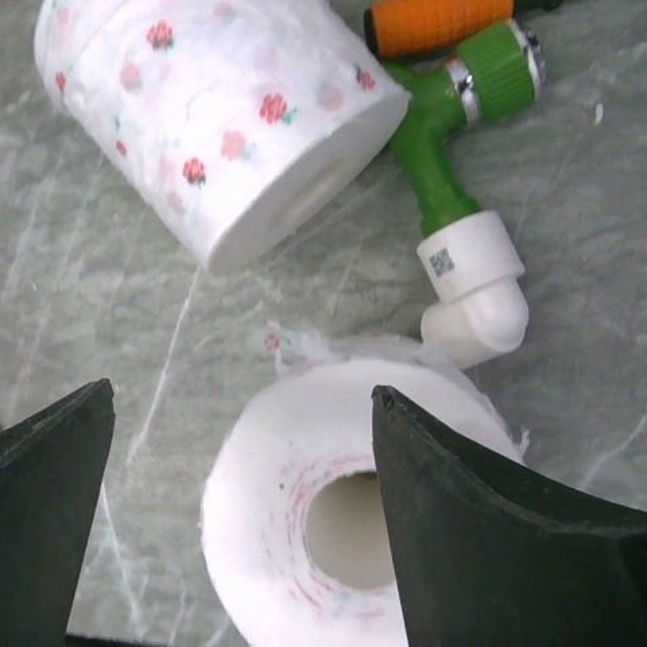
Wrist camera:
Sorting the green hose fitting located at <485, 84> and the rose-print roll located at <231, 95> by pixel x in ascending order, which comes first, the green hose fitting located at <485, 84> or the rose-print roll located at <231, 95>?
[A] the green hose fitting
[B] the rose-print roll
[B]
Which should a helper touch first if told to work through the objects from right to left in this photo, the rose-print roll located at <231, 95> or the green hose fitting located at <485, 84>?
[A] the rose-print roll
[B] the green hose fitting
[B]
